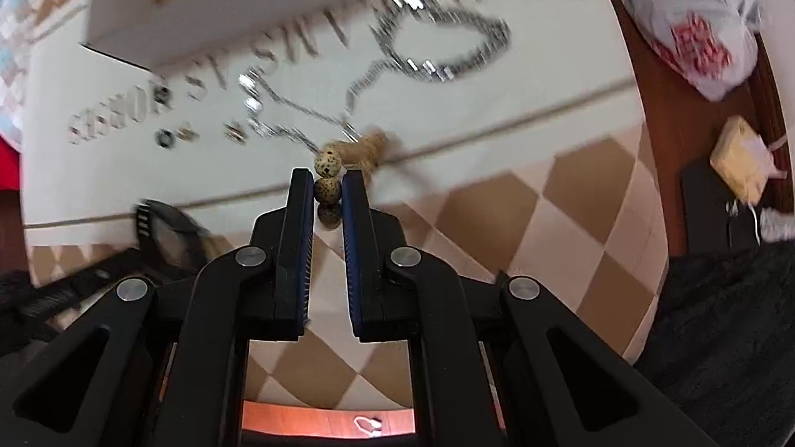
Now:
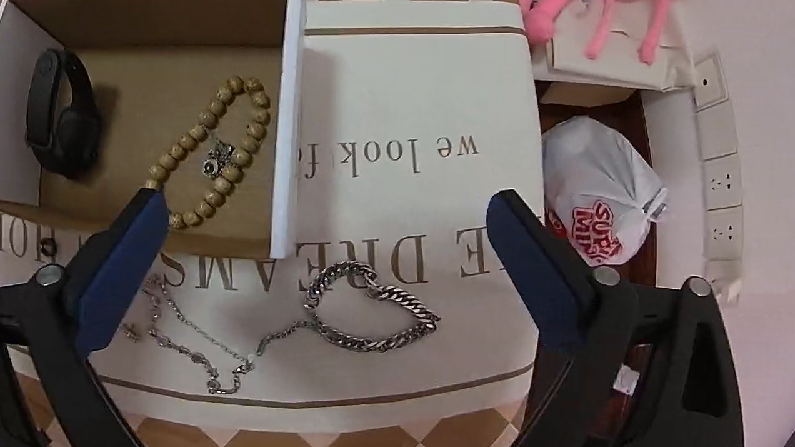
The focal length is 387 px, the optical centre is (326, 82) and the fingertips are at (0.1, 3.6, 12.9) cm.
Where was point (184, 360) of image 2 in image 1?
[286, 143]
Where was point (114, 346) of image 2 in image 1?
[223, 159]
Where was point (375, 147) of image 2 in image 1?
out of view
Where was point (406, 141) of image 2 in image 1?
out of view
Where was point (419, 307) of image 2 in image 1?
[484, 21]
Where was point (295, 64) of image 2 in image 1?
out of view
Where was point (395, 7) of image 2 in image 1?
out of view
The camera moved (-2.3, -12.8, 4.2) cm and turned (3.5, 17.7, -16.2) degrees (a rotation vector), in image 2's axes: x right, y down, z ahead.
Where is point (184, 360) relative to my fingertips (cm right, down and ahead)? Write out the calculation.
Match in image 1: (286, 143)
Lens distortion: too large to triangulate
Depth ≈ 17.0 cm
Right of the camera ≈ -8.2 cm
Down from the camera ≈ 16.1 cm
From the fingertips = (right, down, depth) - fingertips = (-8.2, 16.1, 17.0) - (0.1, 3.6, 12.9) = (-8.3, 12.5, 4.1) cm
Between the fingers? no
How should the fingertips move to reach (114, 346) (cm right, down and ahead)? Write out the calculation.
Match in image 1: (223, 159)
Lens distortion: too large to triangulate
Depth ≈ 16.8 cm
Right of the camera ≈ -13.0 cm
Down from the camera ≈ 16.2 cm
From the fingertips = (right, down, depth) - fingertips = (-13.0, 16.2, 16.8) - (0.1, 3.6, 12.9) = (-13.1, 12.6, 3.9) cm
Between the fingers? no
